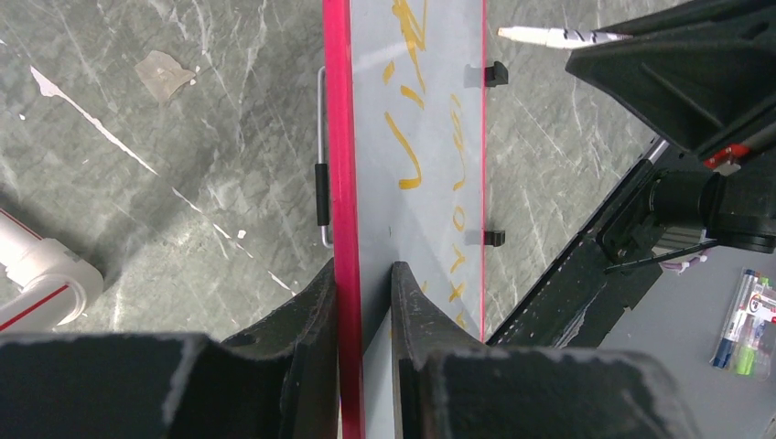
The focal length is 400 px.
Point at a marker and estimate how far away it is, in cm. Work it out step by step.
Pixel: (551, 37)
Edges: (499, 35), (612, 41)
Apparent size = √((612 - 499)² + (41 - 35)²) = 113 px
Real size ≈ 5.9 cm
Distance = focal length × real size / apparent size = 400 × 5.9 / 113 = 20.9 cm
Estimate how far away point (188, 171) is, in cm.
30.1
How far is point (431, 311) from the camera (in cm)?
9.5
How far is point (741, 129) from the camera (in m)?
0.17
